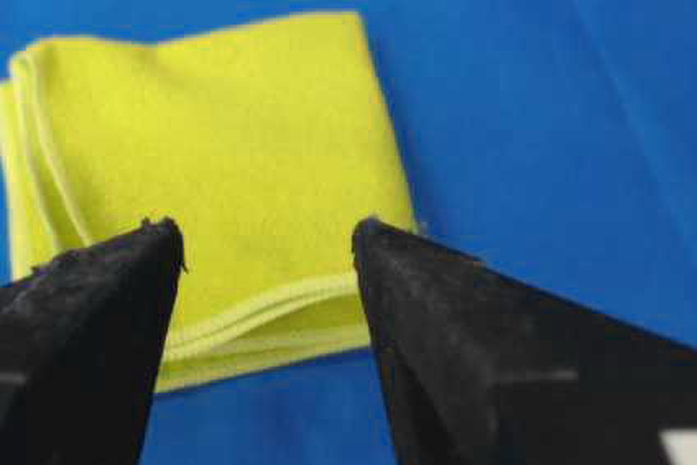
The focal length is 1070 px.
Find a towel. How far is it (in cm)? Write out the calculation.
Location: (207, 174)
Endpoints: (9, 228), (407, 175)
Apparent span = sqrt((407 - 9)**2 + (228 - 175)**2) = 402 px
Physical span ~ 15.0 cm
Depth = focal length * physical span / apparent span = 1070 * 15.0 / 402 = 39.9 cm
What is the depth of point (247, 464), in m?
0.358
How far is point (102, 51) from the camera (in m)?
0.434
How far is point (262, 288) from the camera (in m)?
0.372
